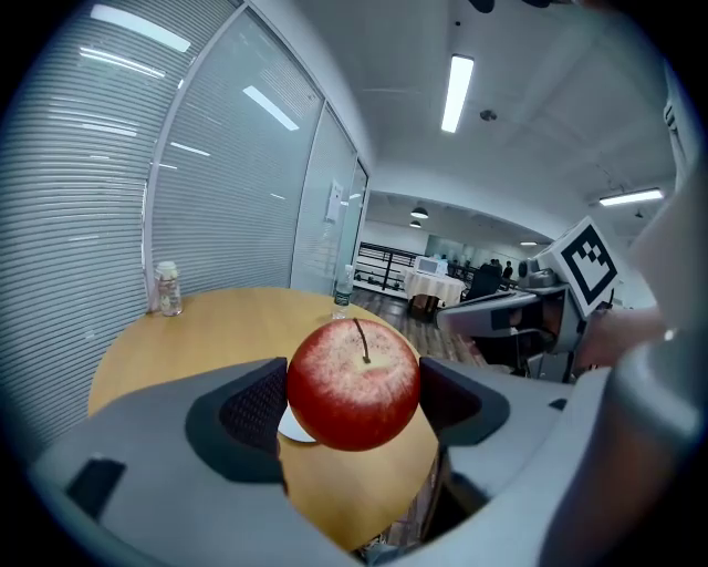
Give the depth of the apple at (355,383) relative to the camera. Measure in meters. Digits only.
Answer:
0.06
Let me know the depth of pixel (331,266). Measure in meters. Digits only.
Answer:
2.37
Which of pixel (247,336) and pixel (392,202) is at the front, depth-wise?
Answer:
pixel (247,336)
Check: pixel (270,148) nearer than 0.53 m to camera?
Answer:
No.
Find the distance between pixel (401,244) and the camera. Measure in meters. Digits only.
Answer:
4.74
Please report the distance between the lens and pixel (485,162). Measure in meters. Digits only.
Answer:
2.43
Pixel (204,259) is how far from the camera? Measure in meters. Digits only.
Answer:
0.68
